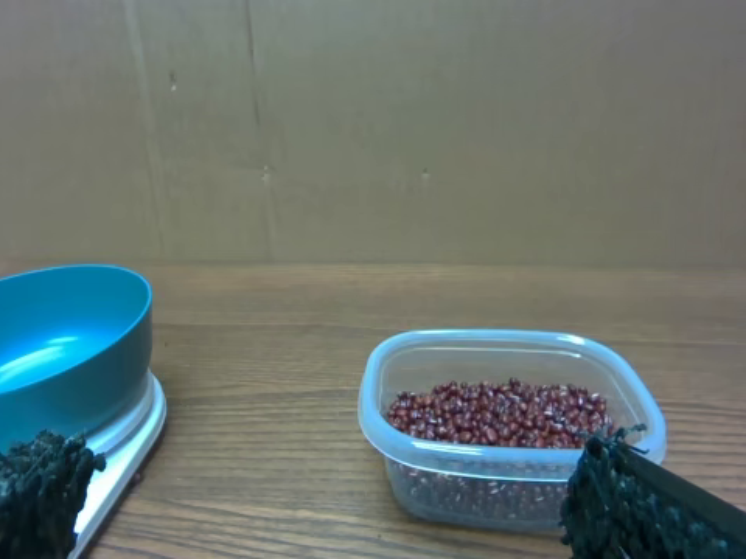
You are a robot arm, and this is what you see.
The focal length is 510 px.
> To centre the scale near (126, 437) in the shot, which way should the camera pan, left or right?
Left.
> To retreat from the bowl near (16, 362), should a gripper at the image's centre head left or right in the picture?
Right.
